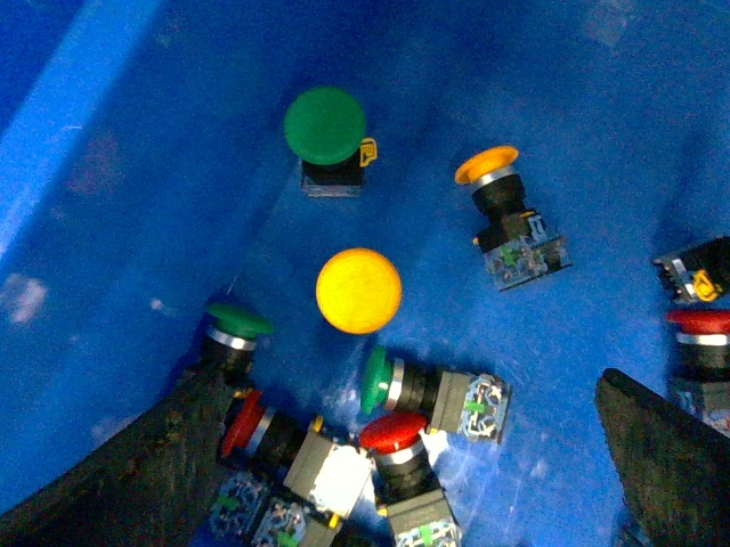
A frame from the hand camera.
required lateral move for the yellow button @ (358, 290):
Left.
forward fingertip travel left to the yellow button @ (358, 290):
3.7 in.
